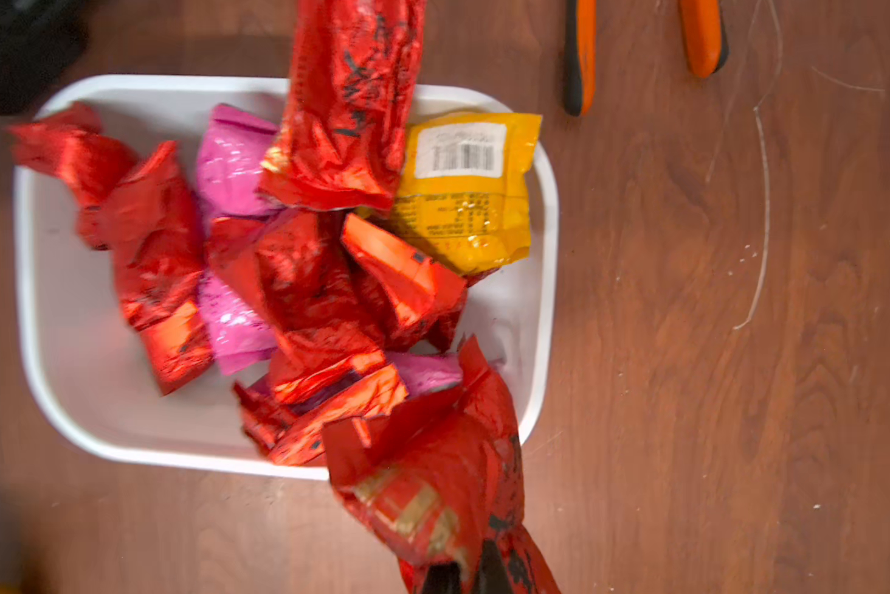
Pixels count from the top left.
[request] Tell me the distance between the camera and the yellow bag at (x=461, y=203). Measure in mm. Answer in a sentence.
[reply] The depth of the yellow bag at (x=461, y=203) is 162 millimeters.
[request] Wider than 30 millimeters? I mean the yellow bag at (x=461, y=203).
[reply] yes
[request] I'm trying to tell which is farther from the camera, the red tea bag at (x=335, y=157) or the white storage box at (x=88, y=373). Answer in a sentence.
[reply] Of the two, the red tea bag at (x=335, y=157) and the white storage box at (x=88, y=373), the farther is the white storage box.
